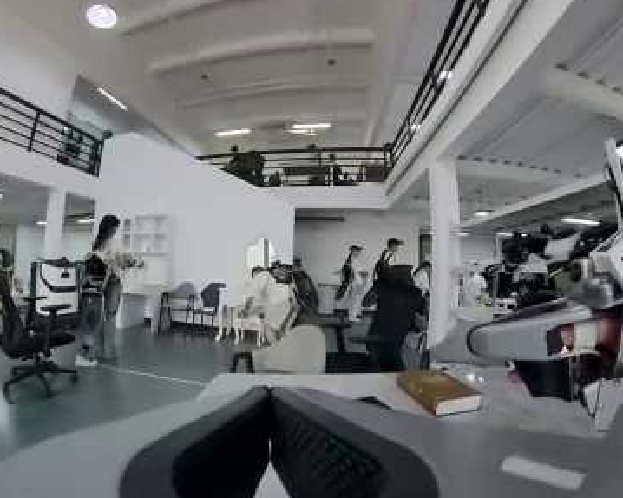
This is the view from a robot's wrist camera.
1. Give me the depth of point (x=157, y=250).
~3.91 m
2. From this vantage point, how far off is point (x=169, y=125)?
~6.71 m
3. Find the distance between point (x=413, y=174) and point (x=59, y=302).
~5.70 m
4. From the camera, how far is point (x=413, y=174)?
~3.81 m
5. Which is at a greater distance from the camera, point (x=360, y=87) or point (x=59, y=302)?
point (x=360, y=87)
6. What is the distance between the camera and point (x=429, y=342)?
~3.06 m
